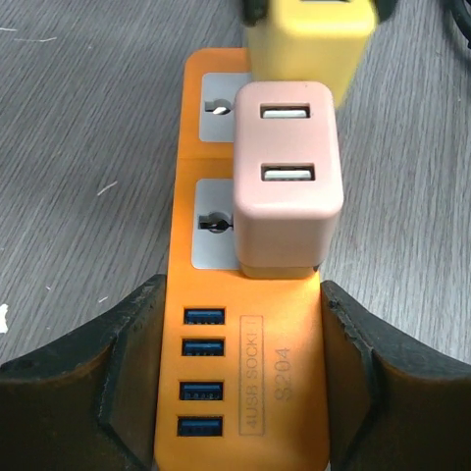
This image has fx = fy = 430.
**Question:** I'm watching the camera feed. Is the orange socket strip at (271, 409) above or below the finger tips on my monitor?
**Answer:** below

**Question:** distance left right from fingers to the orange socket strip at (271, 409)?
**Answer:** right: 0.9 centimeters

